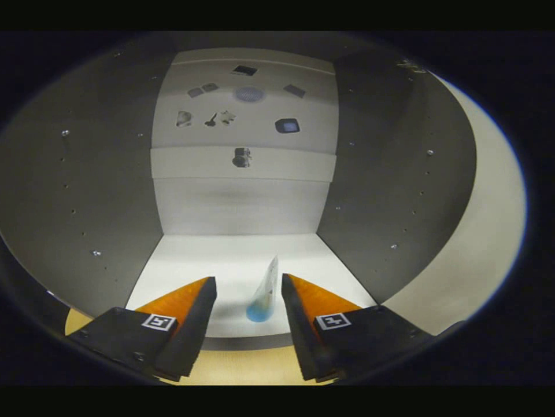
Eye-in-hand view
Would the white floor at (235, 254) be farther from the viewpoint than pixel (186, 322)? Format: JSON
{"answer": true}
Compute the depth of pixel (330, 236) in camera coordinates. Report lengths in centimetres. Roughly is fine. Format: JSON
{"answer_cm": 42}
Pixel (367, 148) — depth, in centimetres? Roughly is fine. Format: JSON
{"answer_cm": 28}
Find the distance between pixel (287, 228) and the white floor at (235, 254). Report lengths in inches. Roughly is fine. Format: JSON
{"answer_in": 6}
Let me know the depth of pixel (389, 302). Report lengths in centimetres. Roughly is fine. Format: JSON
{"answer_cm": 21}
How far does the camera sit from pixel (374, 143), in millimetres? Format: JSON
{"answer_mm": 267}
